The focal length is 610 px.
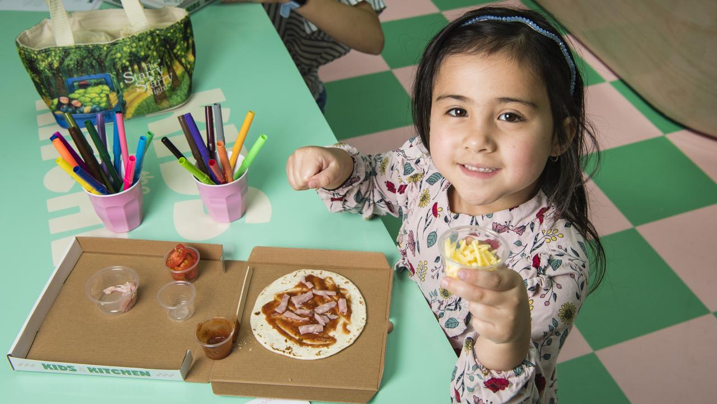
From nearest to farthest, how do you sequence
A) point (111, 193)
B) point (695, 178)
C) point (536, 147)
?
point (536, 147)
point (111, 193)
point (695, 178)

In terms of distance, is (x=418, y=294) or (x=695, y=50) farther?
(x=695, y=50)

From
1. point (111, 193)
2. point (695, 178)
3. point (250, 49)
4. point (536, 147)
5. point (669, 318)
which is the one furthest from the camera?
point (695, 178)

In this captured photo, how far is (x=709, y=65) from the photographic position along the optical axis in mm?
2652

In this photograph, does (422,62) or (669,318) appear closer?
(422,62)

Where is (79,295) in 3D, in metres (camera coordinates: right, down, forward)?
(-0.48, 0.16, 1.06)

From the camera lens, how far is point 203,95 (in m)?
1.53

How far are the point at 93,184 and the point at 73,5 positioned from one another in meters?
0.93

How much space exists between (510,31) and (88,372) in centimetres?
86

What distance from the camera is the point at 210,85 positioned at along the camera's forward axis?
156cm

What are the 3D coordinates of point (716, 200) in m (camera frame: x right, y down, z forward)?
(1.47, -0.01, 2.51)

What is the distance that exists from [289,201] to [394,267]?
282mm

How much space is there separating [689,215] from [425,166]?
5.45ft

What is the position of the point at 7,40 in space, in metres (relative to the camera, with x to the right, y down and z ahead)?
(-0.96, -0.44, 1.67)

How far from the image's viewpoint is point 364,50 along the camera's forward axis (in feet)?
6.41

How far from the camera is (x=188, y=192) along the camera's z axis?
4.24 feet

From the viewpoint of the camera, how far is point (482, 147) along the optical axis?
37.7 inches

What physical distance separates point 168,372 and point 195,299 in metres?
0.15

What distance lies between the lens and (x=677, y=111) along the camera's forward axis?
9.36 ft

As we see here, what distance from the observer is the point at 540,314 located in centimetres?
97

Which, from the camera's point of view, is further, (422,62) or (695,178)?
(695,178)

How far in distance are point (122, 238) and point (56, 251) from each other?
14cm

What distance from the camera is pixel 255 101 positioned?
1.51m
